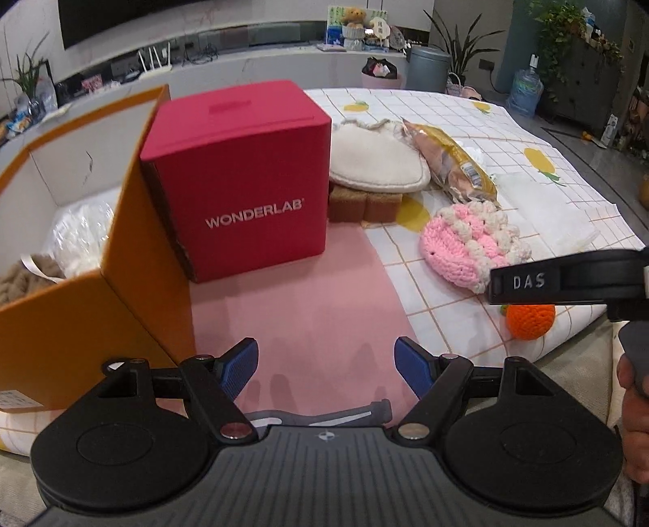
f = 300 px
### How far is the open orange box at x=81, y=283 from me, looking through this camera?
3.5 in

### From where the camera is, is the brown sponge at x=360, y=204 the more distant one compared to the red WONDERLAB box at x=243, y=182?
yes

### How far away does the orange fruit at x=531, y=320 sit from the point where this was shot?
7.1 in

### From where the camera is, is the yellow packet at x=450, y=161 the more distant one compared to the pink mat at x=308, y=307?
yes

### How far are the red WONDERLAB box at x=243, y=182 and the pink mat at x=308, y=307 from each other?
4.0 in

### What distance separates the spot at x=529, y=101 from the camera?
69.9 in

### Which one is more in the foreground, the spot at x=410, y=141 or the spot at x=267, y=23?
the spot at x=410, y=141

